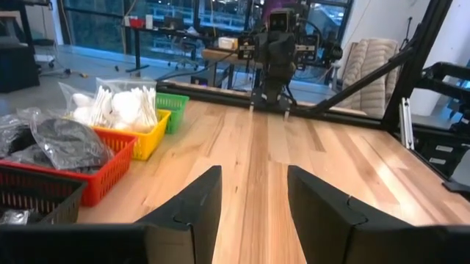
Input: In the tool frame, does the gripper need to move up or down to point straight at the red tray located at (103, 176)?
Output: To aim directly at the red tray located at (103, 176), the end effector must shift, in its own frame, down.
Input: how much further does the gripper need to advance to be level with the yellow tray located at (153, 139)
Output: Roughly 28.5 cm ahead of the tips.
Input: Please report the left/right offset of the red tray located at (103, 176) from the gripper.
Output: Just about 17.6 cm to the left.
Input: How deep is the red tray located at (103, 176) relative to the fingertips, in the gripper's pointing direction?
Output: Around 16.1 cm to go.
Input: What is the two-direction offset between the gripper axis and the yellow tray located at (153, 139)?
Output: It's 15.5 cm to the left and 9.4 cm down in the gripper's frame.
